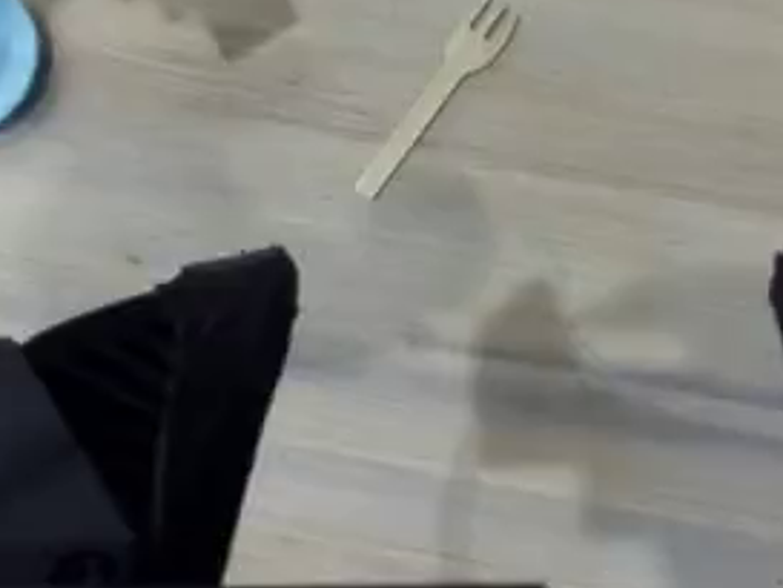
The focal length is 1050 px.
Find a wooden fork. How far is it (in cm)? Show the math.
Location: (480, 38)
Endpoints: (359, 177), (508, 7)
Size in the image = √((508 − 359)² + (177 − 7)²) = 226 px
Actual size ≈ 10.7 cm
Depth = focal length × actual size / size in the image = 1050 × 10.7 / 226 = 49.7 cm
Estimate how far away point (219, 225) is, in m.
0.494
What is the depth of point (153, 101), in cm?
50.1
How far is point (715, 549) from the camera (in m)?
0.474
